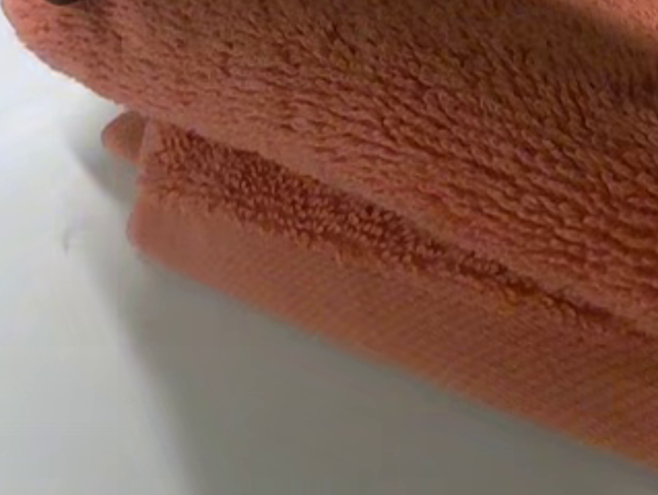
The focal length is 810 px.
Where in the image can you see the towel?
(547, 143)

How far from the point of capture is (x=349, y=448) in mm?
269

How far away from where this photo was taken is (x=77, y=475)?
0.943ft

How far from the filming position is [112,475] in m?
0.28

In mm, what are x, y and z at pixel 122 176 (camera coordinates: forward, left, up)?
(372, 93, 33)

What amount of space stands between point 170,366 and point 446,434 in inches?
4.17

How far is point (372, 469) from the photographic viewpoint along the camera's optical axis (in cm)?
26.3

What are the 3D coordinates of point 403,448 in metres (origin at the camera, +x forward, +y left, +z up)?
(0.264, -0.024, -0.064)

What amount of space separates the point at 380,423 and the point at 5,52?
0.32 m

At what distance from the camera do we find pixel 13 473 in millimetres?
294

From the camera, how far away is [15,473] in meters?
0.29

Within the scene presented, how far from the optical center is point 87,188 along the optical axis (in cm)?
37.2

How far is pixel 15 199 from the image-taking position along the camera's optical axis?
38.0 cm
